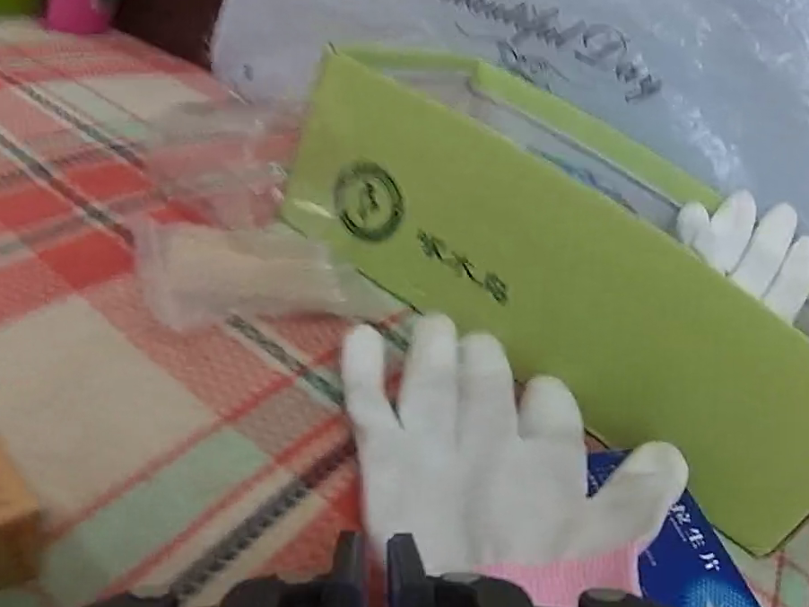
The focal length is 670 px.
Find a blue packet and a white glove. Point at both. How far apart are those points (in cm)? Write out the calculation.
Blue packet: pixel (710, 576), depth ≈ 20.2 cm
White glove: pixel (459, 451), depth ≈ 20.5 cm
Offset across the image ≈ 10.1 cm
Depth offset = 20.5 - 20.2 = 0.3 cm
Total distance = √(offset across the image² + depth offset²) = √(10.1² + 0.3²) = 10.1 cm
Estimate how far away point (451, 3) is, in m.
0.379
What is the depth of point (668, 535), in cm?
21.0
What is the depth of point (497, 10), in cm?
36.7
